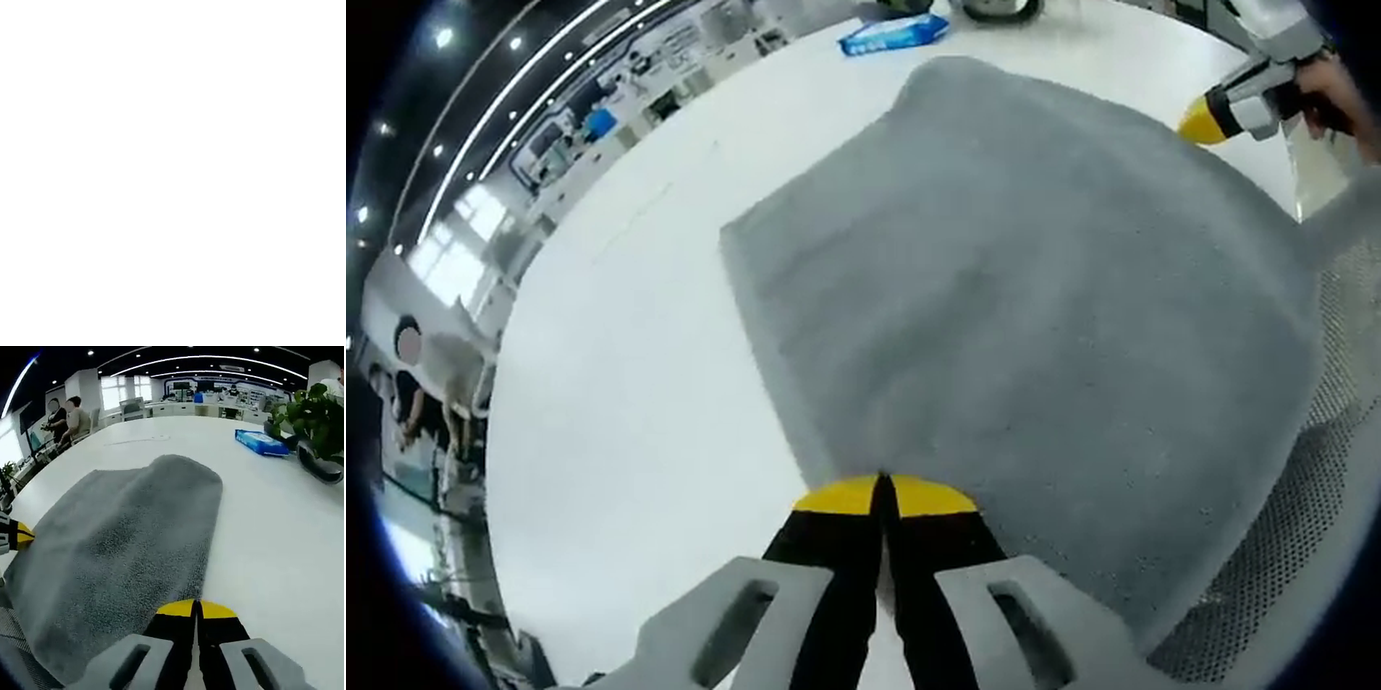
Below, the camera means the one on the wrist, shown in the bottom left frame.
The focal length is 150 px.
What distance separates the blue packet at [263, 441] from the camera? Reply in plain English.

The depth is 32.6 cm.

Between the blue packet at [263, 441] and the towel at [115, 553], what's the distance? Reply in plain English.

Straight line: 43.5 cm.

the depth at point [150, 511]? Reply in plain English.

Looks like 18.9 cm.

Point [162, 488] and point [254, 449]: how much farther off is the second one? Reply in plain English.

Point [254, 449] is 13.4 cm farther back.

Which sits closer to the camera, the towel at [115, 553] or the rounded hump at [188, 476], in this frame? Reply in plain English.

The towel is closer.

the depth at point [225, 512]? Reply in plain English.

I'd estimate 19.3 cm.

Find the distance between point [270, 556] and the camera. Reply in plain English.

About 13.9 cm from the camera.

